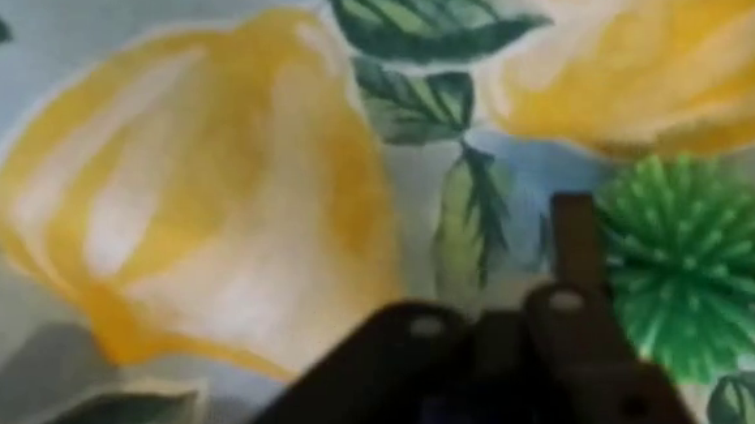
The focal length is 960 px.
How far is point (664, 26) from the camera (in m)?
0.165
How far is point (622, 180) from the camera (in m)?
0.168
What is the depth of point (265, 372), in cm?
18.9
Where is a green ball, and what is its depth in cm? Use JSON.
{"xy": [691, 269], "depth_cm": 15.4}
